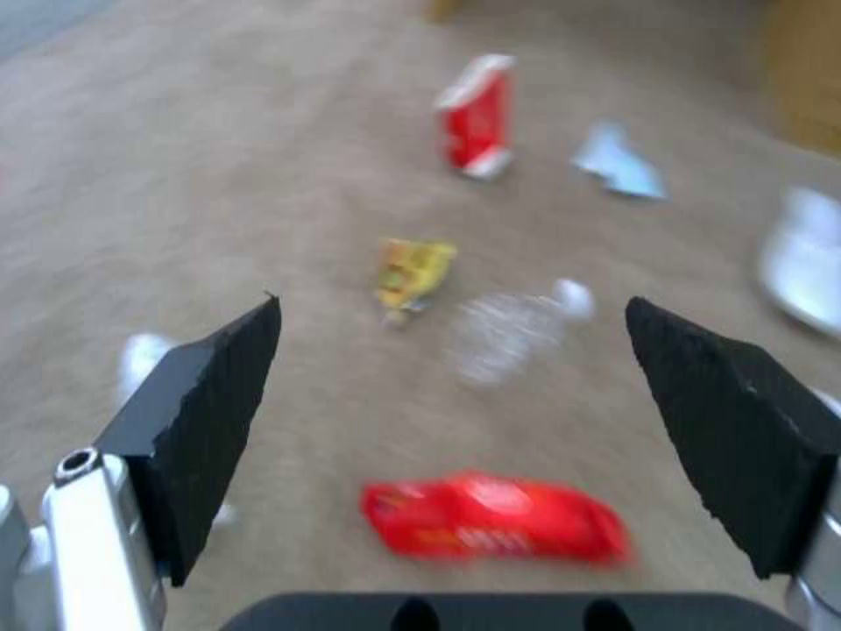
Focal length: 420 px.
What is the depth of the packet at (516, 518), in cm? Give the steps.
True size ≈ 21.1 cm
Endpoints: (363, 513), (623, 523)
Size in the image = √((623 − 363)² + (523 − 513)²) = 260 px
Depth = focal length × true size / size in the image = 420 × 21.1 / 260 = 34.1 cm
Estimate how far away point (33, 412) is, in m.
0.379
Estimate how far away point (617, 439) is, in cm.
40.8
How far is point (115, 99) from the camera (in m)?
0.637
